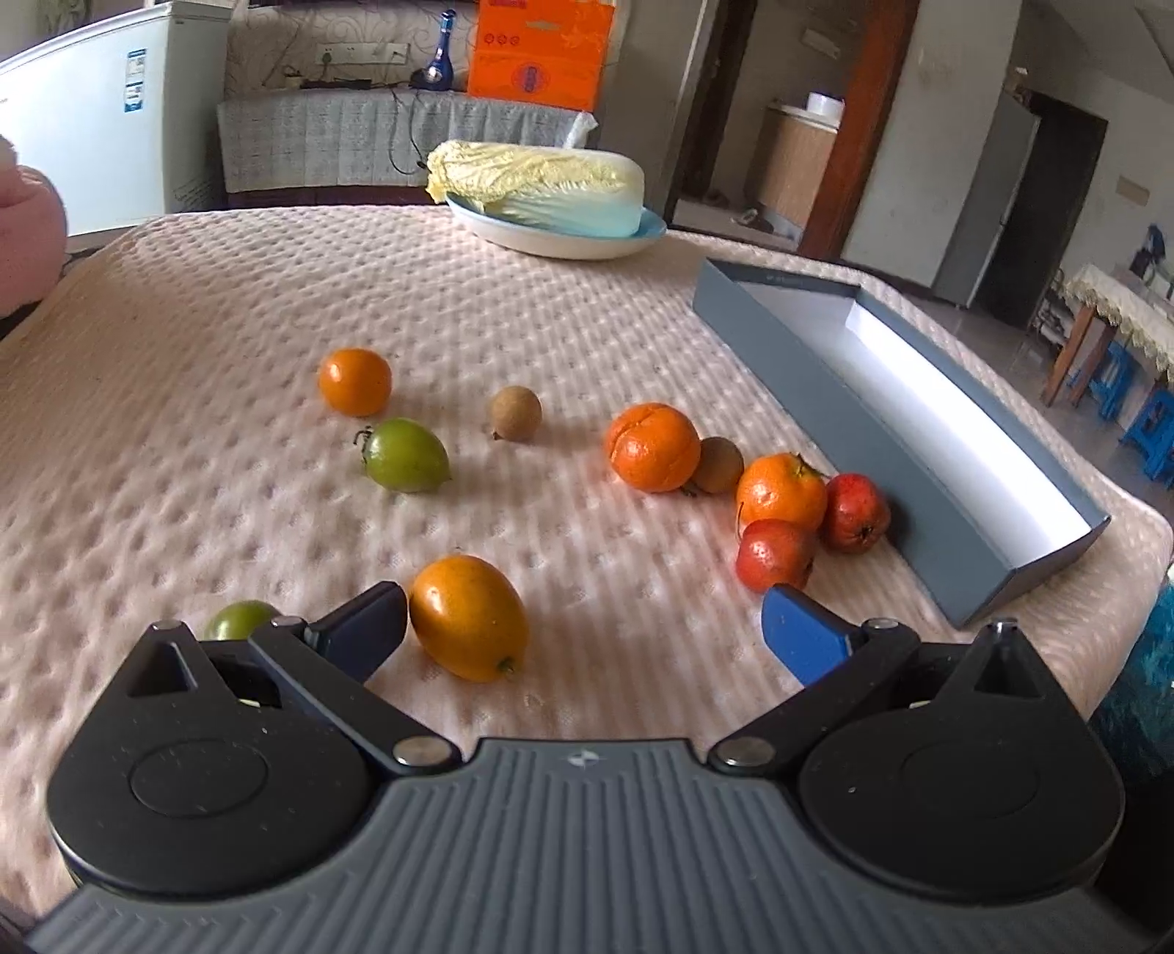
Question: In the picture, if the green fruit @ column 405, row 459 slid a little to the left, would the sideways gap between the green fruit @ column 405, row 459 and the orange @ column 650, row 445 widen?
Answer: yes

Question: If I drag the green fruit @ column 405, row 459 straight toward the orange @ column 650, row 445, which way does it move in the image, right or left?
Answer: right

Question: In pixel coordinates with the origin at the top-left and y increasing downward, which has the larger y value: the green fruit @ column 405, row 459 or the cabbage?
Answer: the green fruit

